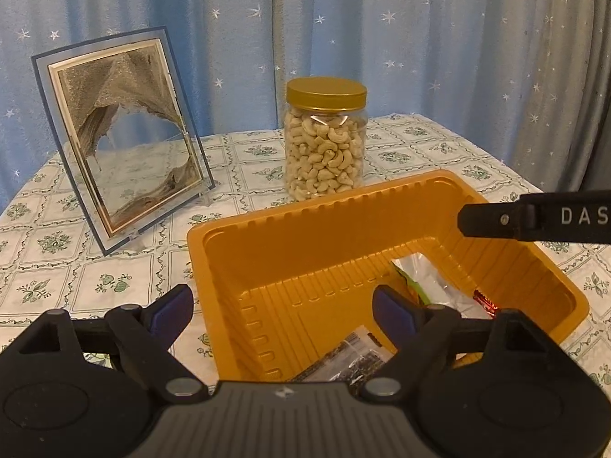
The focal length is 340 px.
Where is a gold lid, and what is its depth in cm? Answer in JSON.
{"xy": [326, 94], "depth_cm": 34.2}
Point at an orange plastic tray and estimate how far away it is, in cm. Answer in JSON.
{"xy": [286, 279], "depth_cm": 30.5}
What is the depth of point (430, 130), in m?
0.610
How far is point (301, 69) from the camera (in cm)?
63.3
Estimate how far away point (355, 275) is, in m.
0.307
